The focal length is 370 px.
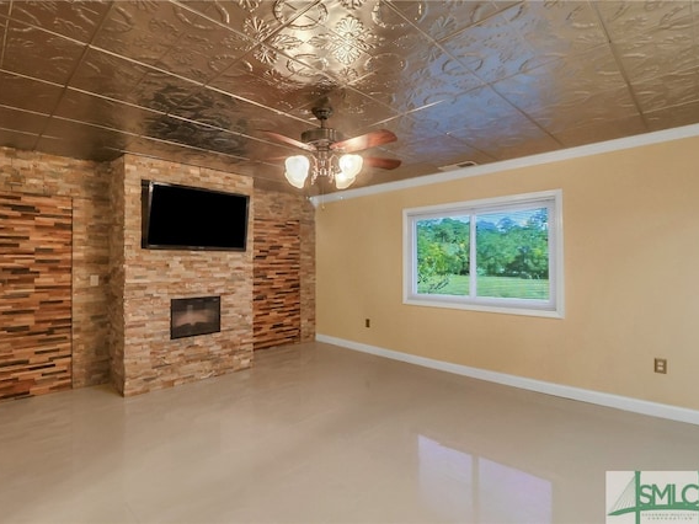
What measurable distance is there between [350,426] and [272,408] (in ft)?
2.66

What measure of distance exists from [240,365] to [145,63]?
11.8 ft

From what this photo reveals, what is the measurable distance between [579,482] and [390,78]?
279 cm

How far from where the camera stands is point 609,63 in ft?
7.18

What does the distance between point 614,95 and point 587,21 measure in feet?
3.47

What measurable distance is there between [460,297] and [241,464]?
3259 mm

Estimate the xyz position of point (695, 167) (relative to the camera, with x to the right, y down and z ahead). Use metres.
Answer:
(2.91, -0.79, 3.24)

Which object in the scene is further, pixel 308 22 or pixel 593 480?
pixel 593 480

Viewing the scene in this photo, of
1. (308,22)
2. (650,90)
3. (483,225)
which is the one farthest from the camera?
(483,225)

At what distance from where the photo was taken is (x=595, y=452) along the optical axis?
9.10ft

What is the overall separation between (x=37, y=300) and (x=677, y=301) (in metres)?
6.10

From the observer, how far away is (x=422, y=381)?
4.34 m

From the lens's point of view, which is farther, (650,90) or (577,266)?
(577,266)

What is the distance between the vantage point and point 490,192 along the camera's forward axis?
14.5 feet

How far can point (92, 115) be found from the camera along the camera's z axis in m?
2.80

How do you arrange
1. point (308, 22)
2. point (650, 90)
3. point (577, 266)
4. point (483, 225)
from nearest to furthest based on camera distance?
point (308, 22)
point (650, 90)
point (577, 266)
point (483, 225)

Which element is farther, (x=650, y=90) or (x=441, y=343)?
(x=441, y=343)

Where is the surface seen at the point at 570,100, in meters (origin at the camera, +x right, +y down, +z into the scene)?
(1.56, -1.14, 2.69)

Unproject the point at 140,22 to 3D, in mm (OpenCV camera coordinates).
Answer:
(-990, -1133, 1741)

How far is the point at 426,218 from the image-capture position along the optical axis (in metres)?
5.15

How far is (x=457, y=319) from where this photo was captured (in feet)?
15.4

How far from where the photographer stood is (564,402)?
3.74 metres

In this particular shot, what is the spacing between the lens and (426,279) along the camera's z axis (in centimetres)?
521
